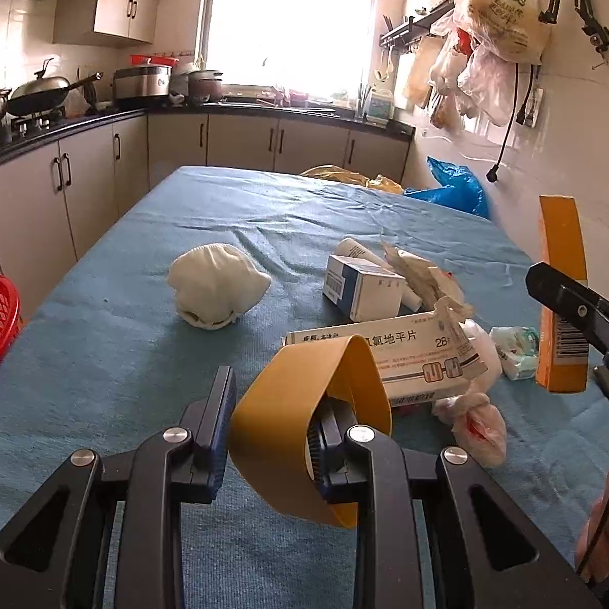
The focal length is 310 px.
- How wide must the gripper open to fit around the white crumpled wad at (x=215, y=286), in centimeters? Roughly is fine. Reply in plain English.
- The white crumpled wad at (x=215, y=286) measures 6 centimeters across.
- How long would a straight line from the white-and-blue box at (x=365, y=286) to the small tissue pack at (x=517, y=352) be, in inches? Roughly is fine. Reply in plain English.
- The estimated distance from the small tissue pack at (x=517, y=352) to the white-and-blue box at (x=365, y=286) is 7 inches.
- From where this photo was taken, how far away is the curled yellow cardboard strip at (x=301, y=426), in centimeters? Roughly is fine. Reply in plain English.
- The curled yellow cardboard strip at (x=301, y=426) has a depth from the camera of 8 centimeters.
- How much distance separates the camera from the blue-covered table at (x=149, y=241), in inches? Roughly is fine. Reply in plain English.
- The blue-covered table at (x=149, y=241) appears at a camera distance of 12 inches.
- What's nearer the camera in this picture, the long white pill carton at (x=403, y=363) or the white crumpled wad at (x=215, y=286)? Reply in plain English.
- When the long white pill carton at (x=403, y=363) and the white crumpled wad at (x=215, y=286) are compared by distance to the camera, the closer is the long white pill carton.
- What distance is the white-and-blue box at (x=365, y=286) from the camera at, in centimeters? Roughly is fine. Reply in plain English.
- The white-and-blue box at (x=365, y=286) appears at a camera distance of 20 centimeters.
